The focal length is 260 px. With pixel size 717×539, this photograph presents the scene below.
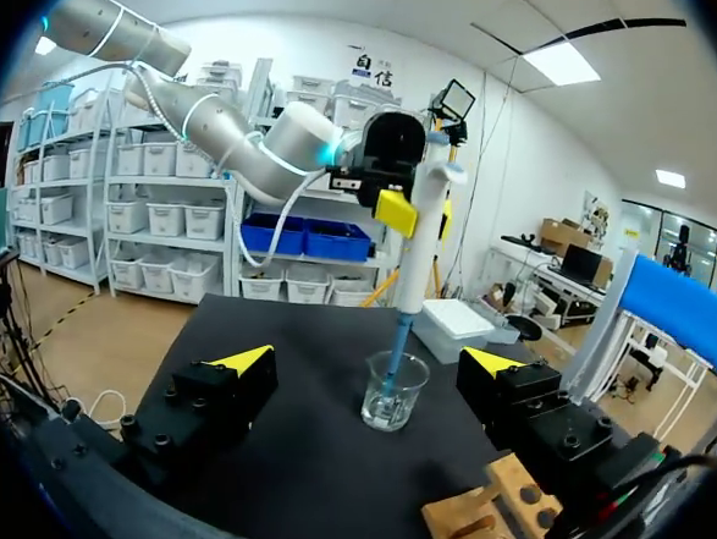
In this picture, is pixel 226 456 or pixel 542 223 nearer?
pixel 226 456

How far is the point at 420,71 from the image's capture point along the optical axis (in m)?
1.819

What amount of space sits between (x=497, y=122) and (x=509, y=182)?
27.08 inches

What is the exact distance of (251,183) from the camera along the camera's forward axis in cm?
37.0

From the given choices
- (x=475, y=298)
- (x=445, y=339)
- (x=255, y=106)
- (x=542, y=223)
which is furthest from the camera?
(x=542, y=223)

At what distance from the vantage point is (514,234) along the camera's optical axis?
2.614 m

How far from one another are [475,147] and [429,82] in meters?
0.796

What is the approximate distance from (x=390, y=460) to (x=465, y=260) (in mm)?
2601

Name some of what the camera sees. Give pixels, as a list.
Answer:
- beaker (395, 392)

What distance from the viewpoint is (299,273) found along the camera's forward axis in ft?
6.490

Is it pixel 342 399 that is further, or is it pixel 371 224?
pixel 371 224

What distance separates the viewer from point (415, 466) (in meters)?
0.213

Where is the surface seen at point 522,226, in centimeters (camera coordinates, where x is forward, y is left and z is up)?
(260.5, -195.3, 50.1)

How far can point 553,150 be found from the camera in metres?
2.374

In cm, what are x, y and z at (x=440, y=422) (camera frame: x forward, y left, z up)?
(27.9, -10.3, -19.8)

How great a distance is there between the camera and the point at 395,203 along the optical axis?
7.50 inches

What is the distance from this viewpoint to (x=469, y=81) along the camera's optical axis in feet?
6.296

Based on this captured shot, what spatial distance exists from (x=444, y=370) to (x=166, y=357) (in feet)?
1.424
